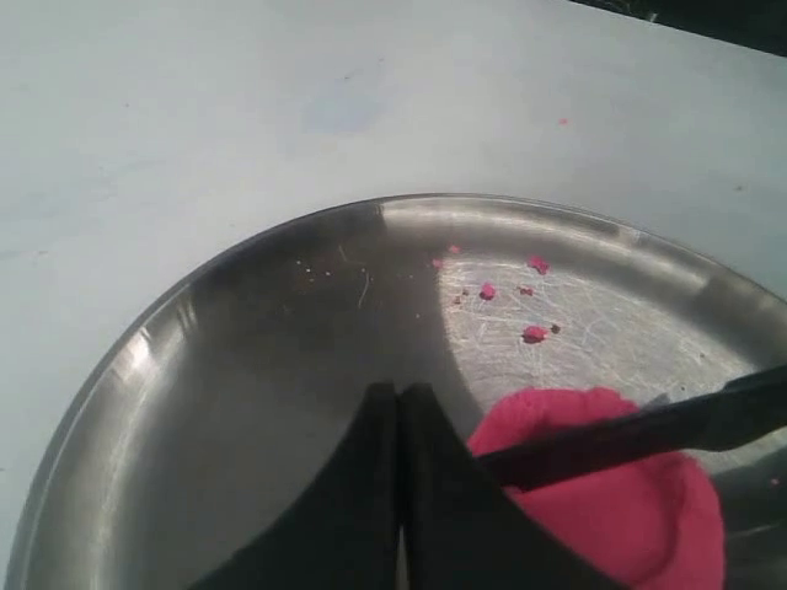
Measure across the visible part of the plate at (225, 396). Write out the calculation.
Physical size ≈ 23.4 cm
Edge pixels: (36, 479), (671, 243)
Size in the image = √((671 − 36)² + (479 − 243)²) = 677 px
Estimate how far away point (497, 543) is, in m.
0.07
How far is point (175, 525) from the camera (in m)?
0.16
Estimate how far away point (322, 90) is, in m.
0.36
